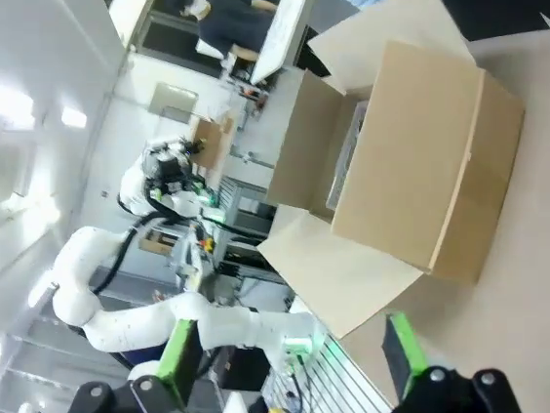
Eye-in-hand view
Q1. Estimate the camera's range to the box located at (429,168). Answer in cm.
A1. 37

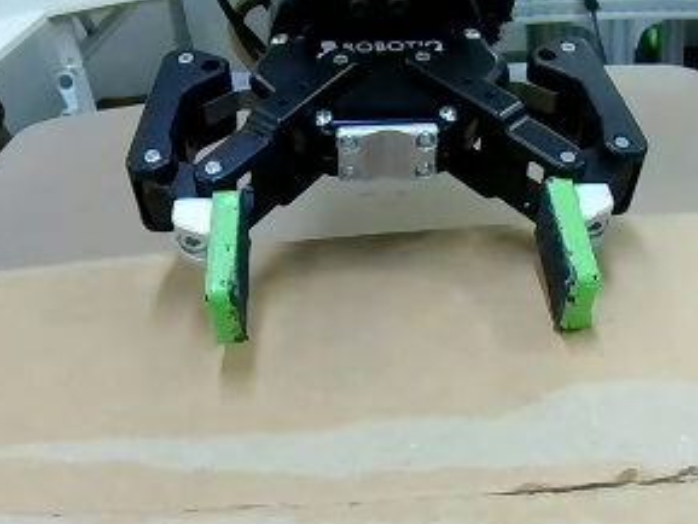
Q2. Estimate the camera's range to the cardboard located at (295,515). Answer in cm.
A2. 18

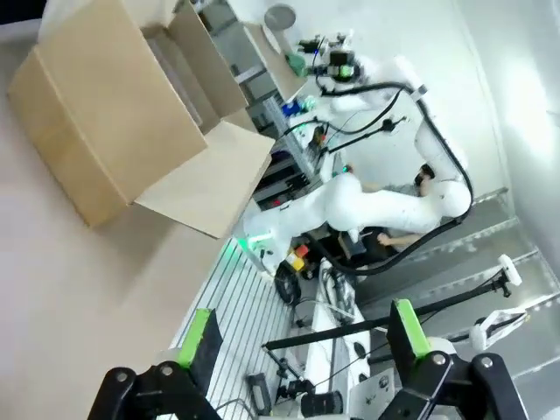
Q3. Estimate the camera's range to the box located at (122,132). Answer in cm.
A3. 34

